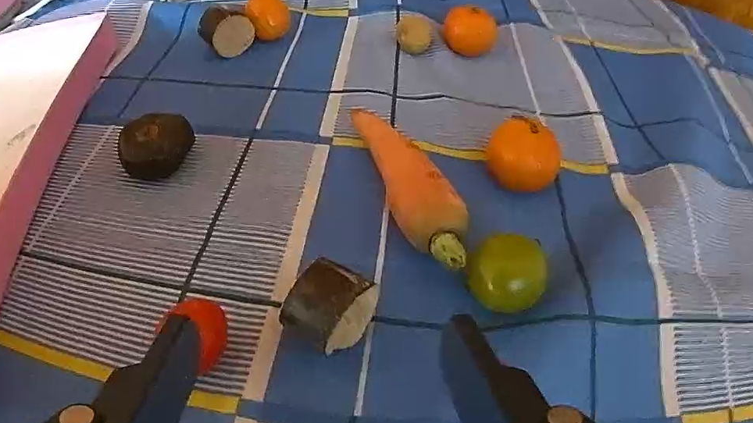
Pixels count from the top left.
the carrot at (430, 213) grip opening - 2.7 centimeters
the green fruit at (508, 266) to the carrot at (430, 213) dist - 4.0 centimeters
the carrot at (430, 213) depth value - 19.5 centimeters
